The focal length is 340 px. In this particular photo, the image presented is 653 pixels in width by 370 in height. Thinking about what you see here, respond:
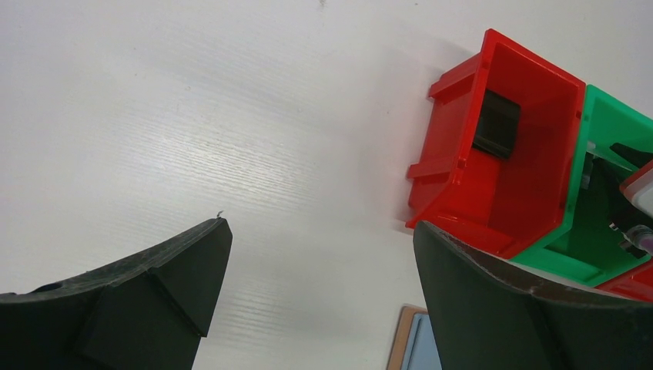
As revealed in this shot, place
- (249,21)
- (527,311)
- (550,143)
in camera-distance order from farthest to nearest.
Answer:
1. (550,143)
2. (249,21)
3. (527,311)

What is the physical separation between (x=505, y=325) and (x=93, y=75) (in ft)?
1.028

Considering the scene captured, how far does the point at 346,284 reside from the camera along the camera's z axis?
31.1 cm

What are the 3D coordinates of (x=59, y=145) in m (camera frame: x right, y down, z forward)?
(-0.204, -0.033, 0.248)

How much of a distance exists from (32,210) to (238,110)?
0.168 meters

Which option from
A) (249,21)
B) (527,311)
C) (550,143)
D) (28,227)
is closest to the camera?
(527,311)

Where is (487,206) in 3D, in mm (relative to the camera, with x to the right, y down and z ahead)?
(169, 19, 362)

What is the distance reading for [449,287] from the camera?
10.3 centimetres

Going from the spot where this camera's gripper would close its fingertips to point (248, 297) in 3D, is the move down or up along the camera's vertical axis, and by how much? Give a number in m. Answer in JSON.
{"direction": "down", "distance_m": 0.076}

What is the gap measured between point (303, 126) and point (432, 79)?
0.497 feet

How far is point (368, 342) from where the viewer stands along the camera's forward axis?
1.032 feet

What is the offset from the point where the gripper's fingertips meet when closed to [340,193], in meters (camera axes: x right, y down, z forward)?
(0.014, -0.012, 0.165)

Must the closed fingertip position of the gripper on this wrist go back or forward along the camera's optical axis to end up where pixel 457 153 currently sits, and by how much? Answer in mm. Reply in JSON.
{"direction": "forward", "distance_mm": 116}

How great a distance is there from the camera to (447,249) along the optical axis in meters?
0.105

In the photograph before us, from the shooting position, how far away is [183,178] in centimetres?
27.3

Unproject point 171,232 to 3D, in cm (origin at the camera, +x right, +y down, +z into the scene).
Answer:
(-12.9, 3.5, 26.8)

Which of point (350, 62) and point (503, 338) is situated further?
point (350, 62)

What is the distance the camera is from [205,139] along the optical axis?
0.919 feet

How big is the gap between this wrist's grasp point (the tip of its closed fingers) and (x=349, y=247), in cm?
17.0

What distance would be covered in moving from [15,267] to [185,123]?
15.7 centimetres

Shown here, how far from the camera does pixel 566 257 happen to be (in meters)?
0.335

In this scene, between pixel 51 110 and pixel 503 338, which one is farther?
pixel 51 110

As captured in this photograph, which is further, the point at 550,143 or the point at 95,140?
the point at 550,143

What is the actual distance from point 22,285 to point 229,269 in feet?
0.466

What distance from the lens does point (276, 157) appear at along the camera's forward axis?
29.8cm

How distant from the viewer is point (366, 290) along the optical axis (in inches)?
12.47

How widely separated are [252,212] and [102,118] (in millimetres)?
138
